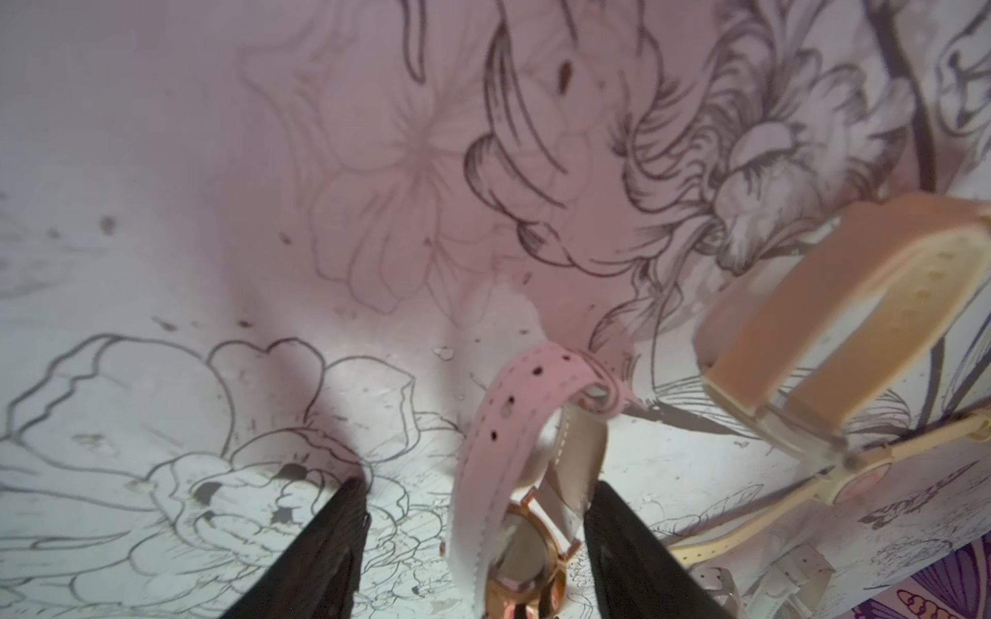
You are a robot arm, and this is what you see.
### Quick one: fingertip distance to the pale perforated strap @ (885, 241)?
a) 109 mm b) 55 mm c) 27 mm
a

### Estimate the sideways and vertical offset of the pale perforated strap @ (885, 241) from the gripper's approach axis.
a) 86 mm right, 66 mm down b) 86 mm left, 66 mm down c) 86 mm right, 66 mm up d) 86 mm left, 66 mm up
c

